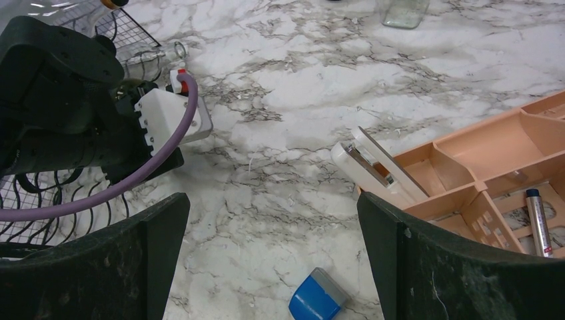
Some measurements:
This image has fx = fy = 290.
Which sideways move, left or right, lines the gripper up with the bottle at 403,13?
right

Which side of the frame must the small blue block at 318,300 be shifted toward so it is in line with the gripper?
left

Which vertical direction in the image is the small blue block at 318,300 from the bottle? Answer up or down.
down

